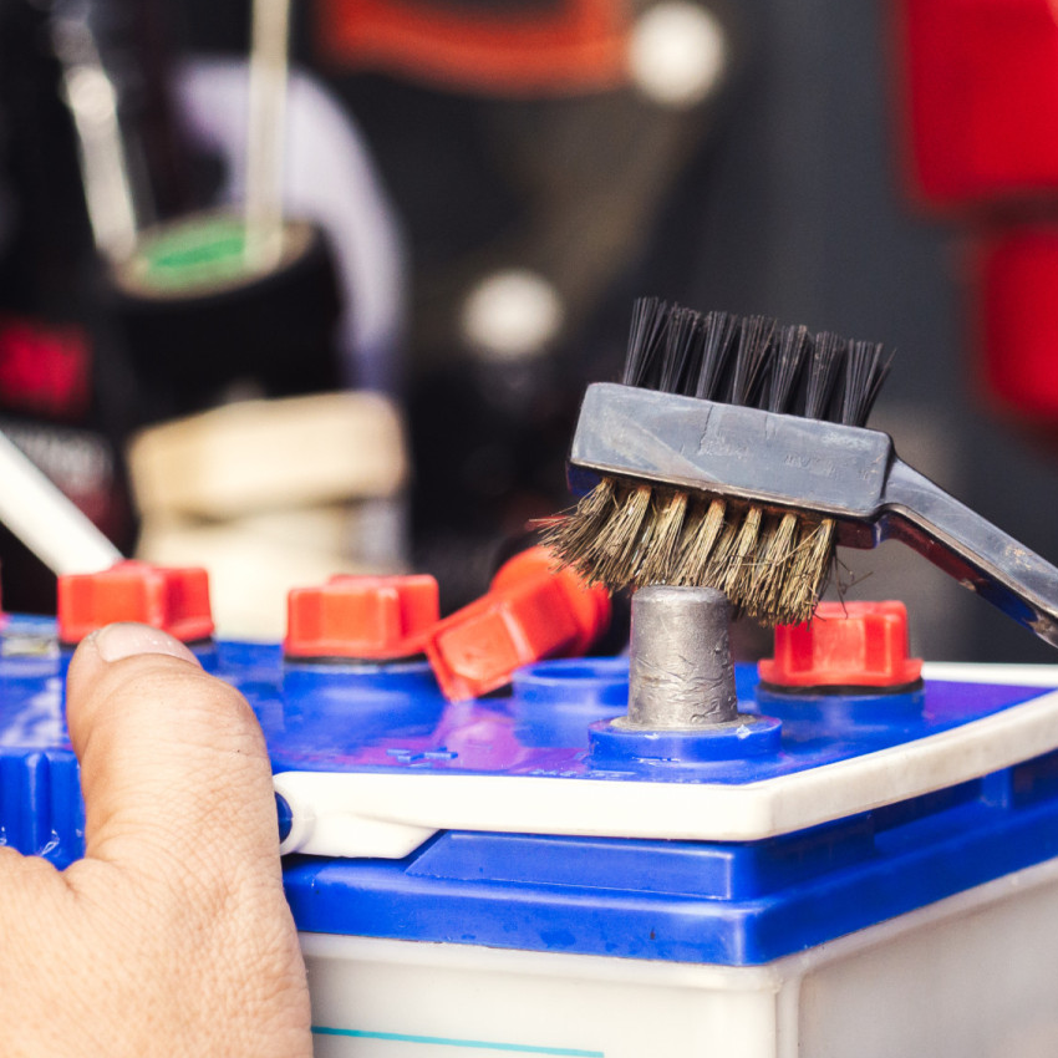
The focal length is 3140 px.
range the blue battery top seen at column 549, row 742 to the metal rod seen at column 268, row 80: 61.8 centimeters
range the spot at column 105, row 744 to the red battery cell cap seen at column 517, row 625: 8.0 centimeters
range the spot at column 1008, row 79 to the spot at column 74, row 357: 32.7 centimeters
nearest pick (the metal rod seen at column 268, row 80, the red battery cell cap seen at column 517, row 625): the red battery cell cap
the spot at column 1008, row 79 camera depth: 84.8 centimeters
camera depth of the blue battery top: 50.1 centimeters
the spot at column 74, row 357 camera depth: 98.2 centimeters
